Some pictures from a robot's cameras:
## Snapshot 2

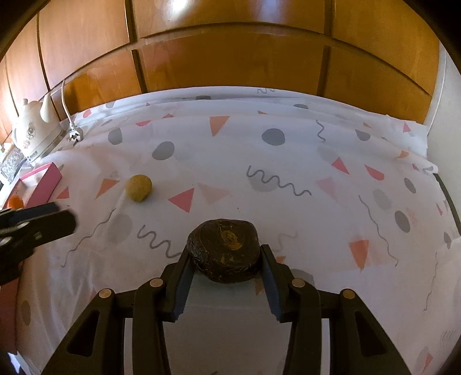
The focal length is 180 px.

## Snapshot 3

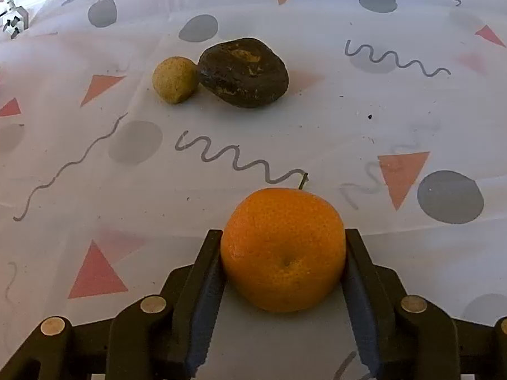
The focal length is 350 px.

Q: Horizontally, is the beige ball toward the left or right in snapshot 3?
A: Left.
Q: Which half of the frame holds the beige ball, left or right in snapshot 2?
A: Left.
